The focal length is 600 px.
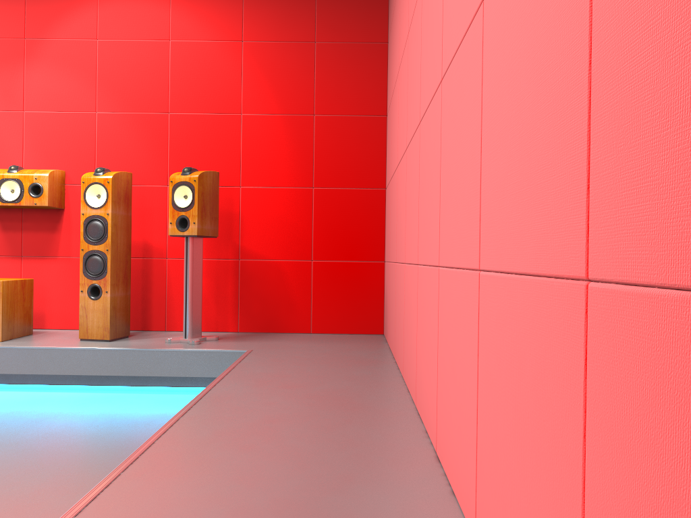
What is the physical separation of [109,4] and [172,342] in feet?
7.82

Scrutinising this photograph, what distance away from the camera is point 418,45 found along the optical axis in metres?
2.20

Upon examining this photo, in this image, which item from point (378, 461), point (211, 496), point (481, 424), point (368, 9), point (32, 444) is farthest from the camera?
point (368, 9)

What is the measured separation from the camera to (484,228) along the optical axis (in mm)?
1064

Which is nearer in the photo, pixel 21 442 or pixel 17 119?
pixel 21 442

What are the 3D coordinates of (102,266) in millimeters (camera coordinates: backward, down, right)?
(-3574, 42, -1449)

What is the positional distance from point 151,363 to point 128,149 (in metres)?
1.61

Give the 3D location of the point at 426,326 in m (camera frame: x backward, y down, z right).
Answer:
(-1.83, 0.21, 0.25)

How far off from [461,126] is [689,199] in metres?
0.91

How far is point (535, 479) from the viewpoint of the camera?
75cm

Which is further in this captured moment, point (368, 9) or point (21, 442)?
point (368, 9)

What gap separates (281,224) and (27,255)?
69.5 inches

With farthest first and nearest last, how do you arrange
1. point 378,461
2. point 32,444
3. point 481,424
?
point 32,444, point 378,461, point 481,424

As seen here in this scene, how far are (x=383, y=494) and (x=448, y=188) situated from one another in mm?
727

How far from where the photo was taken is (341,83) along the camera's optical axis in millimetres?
4100

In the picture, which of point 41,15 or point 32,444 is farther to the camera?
point 41,15

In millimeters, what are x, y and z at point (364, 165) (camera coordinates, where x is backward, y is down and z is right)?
(-4096, -640, 127)

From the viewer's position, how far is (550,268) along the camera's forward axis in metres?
0.71

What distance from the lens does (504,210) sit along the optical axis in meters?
0.93

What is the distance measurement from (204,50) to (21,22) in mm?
1276

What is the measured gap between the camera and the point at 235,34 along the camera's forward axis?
4104 millimetres

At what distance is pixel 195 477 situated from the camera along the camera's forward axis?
1406mm

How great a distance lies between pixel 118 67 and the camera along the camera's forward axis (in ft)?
13.5
